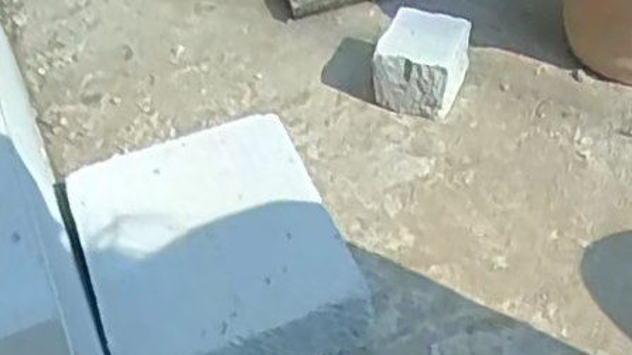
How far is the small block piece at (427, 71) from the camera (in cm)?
91.8
